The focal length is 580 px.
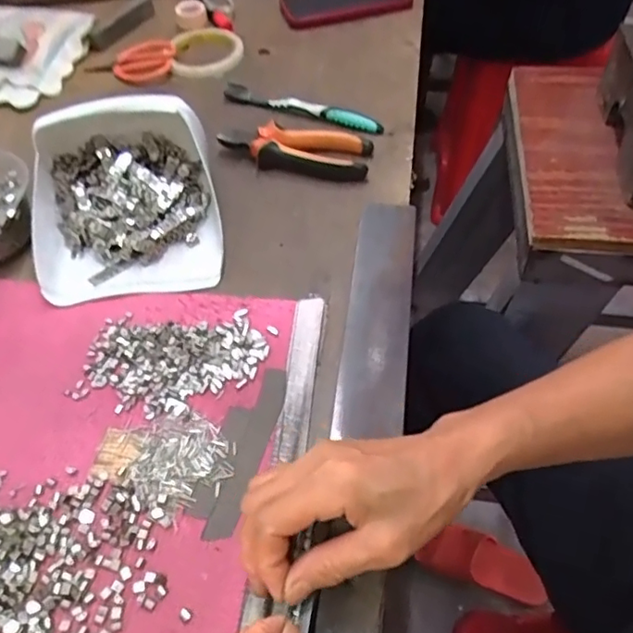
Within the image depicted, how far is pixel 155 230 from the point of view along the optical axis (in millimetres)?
500

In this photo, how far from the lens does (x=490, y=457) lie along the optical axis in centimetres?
30.8

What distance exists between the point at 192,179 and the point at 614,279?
0.427 meters

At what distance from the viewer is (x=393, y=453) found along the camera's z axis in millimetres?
301

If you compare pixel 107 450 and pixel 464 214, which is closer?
pixel 107 450

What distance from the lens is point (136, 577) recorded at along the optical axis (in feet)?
1.109

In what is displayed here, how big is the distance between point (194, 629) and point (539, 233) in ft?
1.475

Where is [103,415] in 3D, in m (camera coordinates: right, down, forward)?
(-0.150, 0.070, 0.405)

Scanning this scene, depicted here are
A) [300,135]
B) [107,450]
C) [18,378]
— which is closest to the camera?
[107,450]

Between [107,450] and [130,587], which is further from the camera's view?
[107,450]

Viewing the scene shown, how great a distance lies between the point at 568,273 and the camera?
582mm

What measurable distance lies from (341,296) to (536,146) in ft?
1.053

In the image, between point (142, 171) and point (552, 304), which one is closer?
point (142, 171)

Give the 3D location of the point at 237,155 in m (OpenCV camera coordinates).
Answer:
(-0.080, -0.163, 0.580)

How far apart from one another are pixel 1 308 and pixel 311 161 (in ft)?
0.993

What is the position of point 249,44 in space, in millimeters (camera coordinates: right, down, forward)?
(-84, -339, 719)

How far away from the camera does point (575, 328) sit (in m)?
0.638

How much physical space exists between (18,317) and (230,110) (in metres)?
0.329

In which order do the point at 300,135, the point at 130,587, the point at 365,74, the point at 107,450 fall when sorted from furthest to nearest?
the point at 365,74 → the point at 300,135 → the point at 107,450 → the point at 130,587

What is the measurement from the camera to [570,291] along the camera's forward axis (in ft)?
1.981

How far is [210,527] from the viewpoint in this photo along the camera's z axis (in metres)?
0.355

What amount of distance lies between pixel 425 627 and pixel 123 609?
0.759 metres

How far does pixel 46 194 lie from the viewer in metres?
0.514
